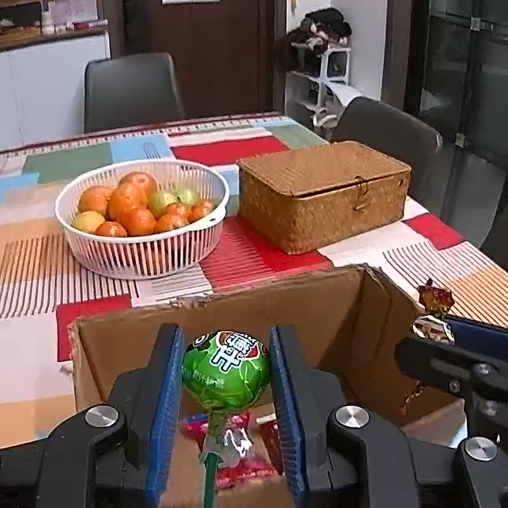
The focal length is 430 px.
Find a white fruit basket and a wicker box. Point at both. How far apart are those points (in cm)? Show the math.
White fruit basket: at (142, 217), depth: about 55.4 cm
Wicker box: at (321, 192), depth: about 58.0 cm
Offset across the image: about 24.2 cm
Depth offset = 58.0 - 55.4 = 2.6 cm
Total distance = sqrt(offset across the image^2 + depth offset^2) = sqrt(24.2^2 + 2.6^2) = 24.3 cm
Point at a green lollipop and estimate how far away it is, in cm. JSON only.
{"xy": [226, 371], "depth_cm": 11.0}
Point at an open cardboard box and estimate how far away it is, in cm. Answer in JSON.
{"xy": [377, 312], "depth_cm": 32.6}
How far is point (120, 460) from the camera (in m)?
0.070
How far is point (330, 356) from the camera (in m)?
0.369
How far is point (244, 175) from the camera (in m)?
0.655
